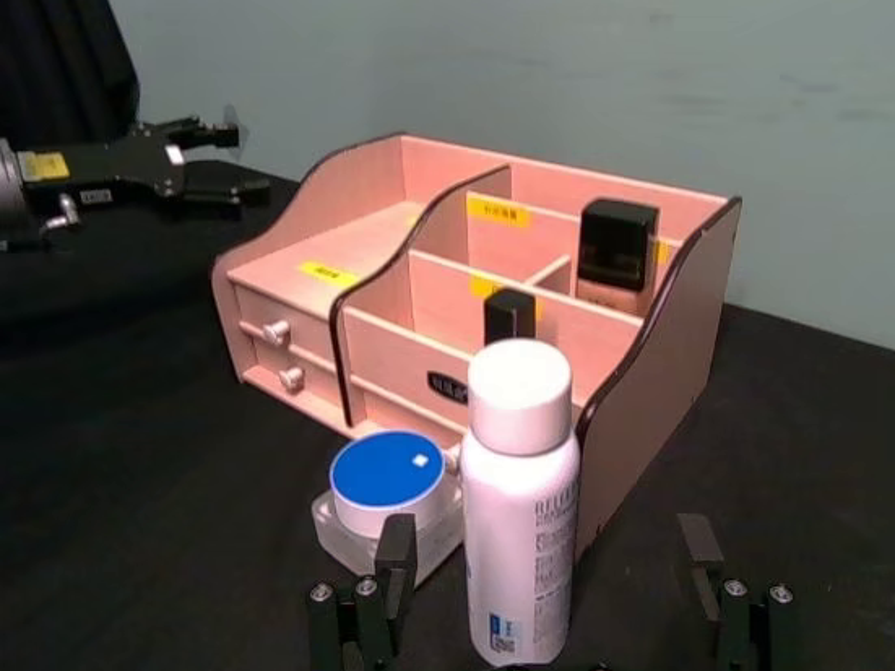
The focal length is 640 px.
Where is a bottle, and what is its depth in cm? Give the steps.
Pixel: (522, 457)
Opposite edges: (463, 502), (577, 502)
Apparent size = 577 - 463 = 114 px
Physical size ≈ 4.1 cm
Distance = focal length * physical size / apparent size = 640 * 4.1 / 114 = 23.0 cm
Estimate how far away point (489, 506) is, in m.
0.222
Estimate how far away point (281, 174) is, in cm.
86.9
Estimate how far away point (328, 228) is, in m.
0.477
